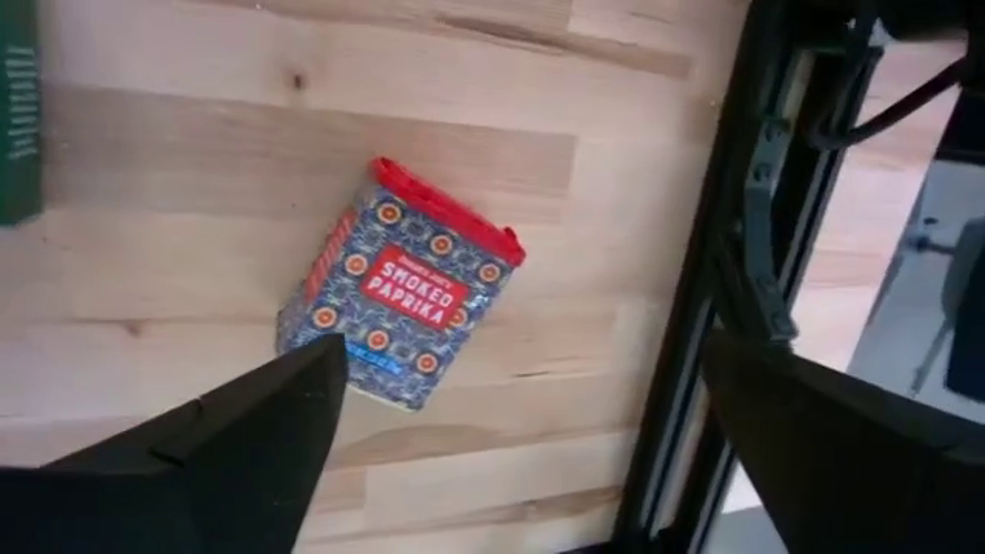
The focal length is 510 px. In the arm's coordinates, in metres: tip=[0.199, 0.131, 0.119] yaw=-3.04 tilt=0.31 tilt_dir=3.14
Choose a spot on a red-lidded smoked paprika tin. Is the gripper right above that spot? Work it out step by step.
Red-lidded smoked paprika tin: at (404, 285)
Spot straight below the gripper: (449, 239)
Offset right in the picture ≈ -0.017 m
Offset up in the picture ≈ -0.016 m
Picture right, in the arm's axes = (cos(yaw), sin(yaw)) = (cos(-3.04), sin(-3.04)) = (-0.995, -0.101)
Picture up, in the arm's axes = (-sin(yaw), cos(yaw)) = (0.101, -0.995)
Move = offset right × picture right + offset up × picture up = -0.017 × (-0.995, -0.101) + (-0.016) × (0.101, -0.995) = (0.015, 0.018) m
New position = tip + move = (0.199, 0.131) + (0.015, 0.018) = (0.214, 0.149) m
Distance to move = √(0.015² + 0.018²) = 0.023 m
Lined up (within 0.02 m)? 0.023 ≥ 0.02, so no
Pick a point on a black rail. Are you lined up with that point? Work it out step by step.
Black rail: at (724, 231)
Spot straight below the gripper: (449, 239)
Offset right in the picture ≈ 0.150 m
Offset up in the picture ≈ -0.019 m
Picture right, in the arm's axes = (cos(yaw), sin(yaw)) = (cos(-3.04), sin(-3.04)) = (-0.995, -0.101)
Picture up, in the arm's axes = (-sin(yaw), cos(yaw)) = (0.101, -0.995)
Move = offset right × picture right + offset up × picture up = 0.150 × (-0.995, -0.101) + (-0.019) × (0.101, -0.995) = (-0.151, 0.004) m
New position = tip + move = (0.199, 0.131) + (-0.151, 0.004) = (0.048, 0.135) m
Distance to move = √((-0.151)² + 0.004²) = 0.151 m
Lined up (within 0.02 m)? 0.151 ≥ 0.02, so no
